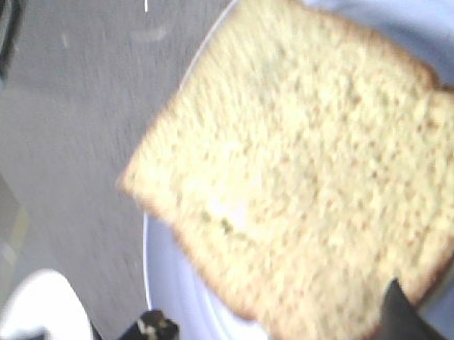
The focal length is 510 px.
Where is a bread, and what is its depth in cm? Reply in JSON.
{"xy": [312, 167], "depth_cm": 16.6}
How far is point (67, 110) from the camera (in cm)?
54.6
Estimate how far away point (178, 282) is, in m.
0.287
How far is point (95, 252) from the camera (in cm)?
42.3
